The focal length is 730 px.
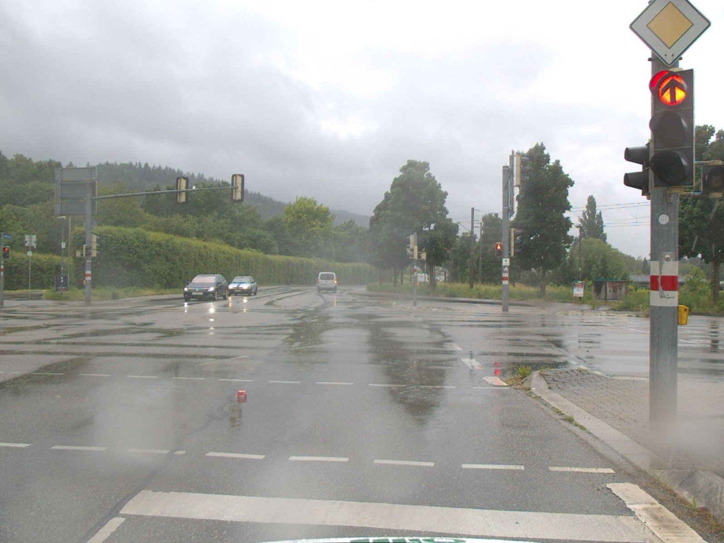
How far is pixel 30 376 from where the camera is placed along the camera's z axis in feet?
35.1

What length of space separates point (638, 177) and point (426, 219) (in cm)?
4532

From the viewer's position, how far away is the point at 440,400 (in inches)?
344

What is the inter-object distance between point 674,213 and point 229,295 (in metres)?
25.9

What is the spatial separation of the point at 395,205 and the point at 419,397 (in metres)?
44.9

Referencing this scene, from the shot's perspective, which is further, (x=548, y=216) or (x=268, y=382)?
(x=548, y=216)

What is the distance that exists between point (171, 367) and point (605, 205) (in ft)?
23.3

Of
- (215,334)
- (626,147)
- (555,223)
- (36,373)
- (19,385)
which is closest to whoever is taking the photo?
(626,147)

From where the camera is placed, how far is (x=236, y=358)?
12980mm

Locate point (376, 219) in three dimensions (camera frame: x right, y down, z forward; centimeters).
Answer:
(127, -434, 6427)

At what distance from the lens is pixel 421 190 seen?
174 feet

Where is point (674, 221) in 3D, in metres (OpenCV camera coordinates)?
(16.59, -2.55, 38.59)

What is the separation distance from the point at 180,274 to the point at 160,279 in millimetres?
3119

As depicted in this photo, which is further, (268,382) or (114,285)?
(114,285)

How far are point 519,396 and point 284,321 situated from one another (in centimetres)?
1375

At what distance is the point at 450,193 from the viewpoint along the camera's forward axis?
178ft

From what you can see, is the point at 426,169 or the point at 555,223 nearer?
the point at 555,223

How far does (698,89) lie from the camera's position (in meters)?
7.50

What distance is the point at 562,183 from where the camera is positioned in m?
44.7

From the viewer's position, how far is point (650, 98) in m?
7.66

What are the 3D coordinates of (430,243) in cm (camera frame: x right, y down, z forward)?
(495, -194, 5282)

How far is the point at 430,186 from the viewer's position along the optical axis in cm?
5231

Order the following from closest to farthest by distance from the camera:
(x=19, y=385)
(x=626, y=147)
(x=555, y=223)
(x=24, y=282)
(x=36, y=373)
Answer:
(x=626, y=147), (x=19, y=385), (x=36, y=373), (x=555, y=223), (x=24, y=282)
